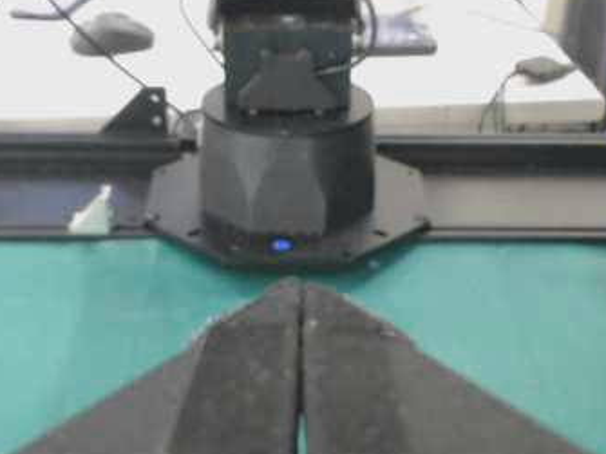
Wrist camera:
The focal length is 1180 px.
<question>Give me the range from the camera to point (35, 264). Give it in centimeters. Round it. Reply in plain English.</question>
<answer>Along the camera's viewing axis, point (35, 264) is 79 centimeters out.</answer>
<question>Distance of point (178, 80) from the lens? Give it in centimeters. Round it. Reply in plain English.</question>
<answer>Point (178, 80) appears at a camera distance of 115 centimeters.</answer>
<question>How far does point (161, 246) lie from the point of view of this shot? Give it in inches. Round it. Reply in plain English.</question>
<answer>The range from the camera to point (161, 246) is 32 inches.</answer>
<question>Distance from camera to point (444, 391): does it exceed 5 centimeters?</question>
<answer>yes</answer>
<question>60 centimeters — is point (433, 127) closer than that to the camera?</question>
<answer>no</answer>
